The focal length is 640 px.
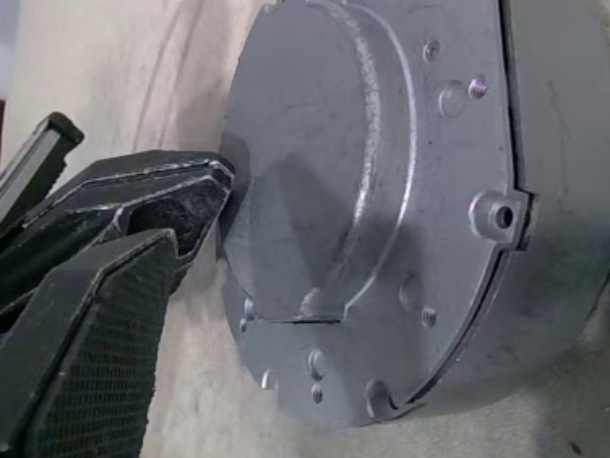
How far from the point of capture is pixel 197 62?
0.821 ft

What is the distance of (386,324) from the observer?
0.102 metres

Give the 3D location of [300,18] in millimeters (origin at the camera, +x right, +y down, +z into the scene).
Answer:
(-1, -41, 123)

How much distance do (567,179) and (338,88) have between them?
47 mm

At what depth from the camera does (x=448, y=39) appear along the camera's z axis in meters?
0.090

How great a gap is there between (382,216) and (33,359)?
0.187ft

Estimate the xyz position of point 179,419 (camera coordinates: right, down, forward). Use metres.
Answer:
(-0.045, 0.068, 0.235)

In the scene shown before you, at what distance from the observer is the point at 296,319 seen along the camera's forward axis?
123 mm

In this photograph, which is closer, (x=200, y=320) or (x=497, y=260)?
(x=497, y=260)

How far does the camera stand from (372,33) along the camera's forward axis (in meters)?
0.109

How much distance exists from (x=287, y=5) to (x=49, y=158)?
0.094 m

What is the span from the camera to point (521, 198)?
0.078 meters

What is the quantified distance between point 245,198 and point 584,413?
80 mm

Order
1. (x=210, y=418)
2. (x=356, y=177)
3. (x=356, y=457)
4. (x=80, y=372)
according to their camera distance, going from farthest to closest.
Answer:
(x=210, y=418) → (x=356, y=457) → (x=356, y=177) → (x=80, y=372)

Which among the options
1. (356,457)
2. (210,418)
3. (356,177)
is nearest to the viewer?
(356,177)

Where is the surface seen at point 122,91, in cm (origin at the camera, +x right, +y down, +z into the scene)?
(-9.5, -7.2, 33.4)

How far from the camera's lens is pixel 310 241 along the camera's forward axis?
119 mm

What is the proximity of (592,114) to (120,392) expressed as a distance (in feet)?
0.232

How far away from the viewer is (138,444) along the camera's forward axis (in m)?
0.086

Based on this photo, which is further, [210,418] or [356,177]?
[210,418]

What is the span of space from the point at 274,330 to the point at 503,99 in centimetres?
7.4

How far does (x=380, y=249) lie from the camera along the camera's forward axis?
0.106 metres

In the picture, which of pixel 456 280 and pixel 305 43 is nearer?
pixel 456 280
